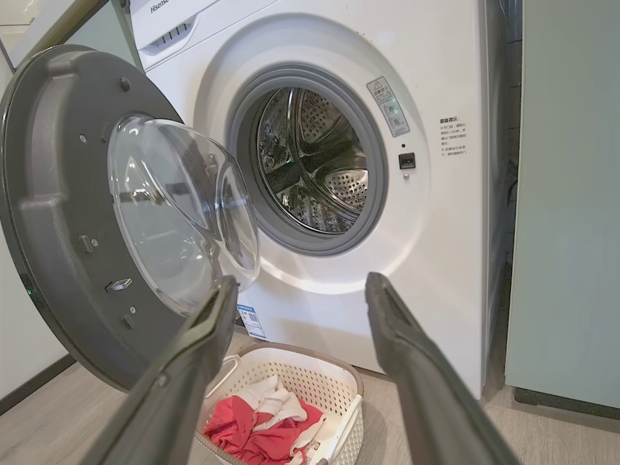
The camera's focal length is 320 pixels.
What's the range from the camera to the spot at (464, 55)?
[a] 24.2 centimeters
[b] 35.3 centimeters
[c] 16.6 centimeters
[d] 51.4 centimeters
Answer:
[b]
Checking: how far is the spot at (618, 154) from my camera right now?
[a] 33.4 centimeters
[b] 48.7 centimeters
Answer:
[a]
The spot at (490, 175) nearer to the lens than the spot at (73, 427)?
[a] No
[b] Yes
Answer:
[b]
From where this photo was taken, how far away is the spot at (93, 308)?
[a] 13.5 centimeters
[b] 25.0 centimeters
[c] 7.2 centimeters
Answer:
[b]
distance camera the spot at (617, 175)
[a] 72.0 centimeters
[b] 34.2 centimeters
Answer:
[b]
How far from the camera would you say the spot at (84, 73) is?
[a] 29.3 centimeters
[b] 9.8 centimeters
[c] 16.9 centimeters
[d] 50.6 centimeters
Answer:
[a]
